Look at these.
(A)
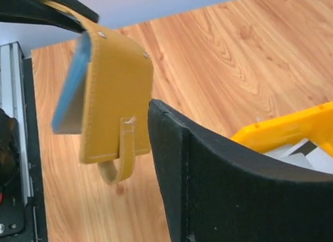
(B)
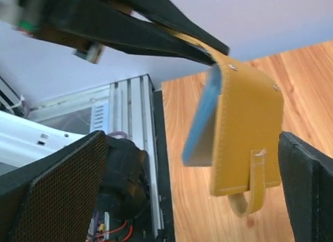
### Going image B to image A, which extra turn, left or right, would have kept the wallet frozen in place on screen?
left

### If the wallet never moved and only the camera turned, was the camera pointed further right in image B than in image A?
no

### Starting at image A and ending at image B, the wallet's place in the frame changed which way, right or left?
right

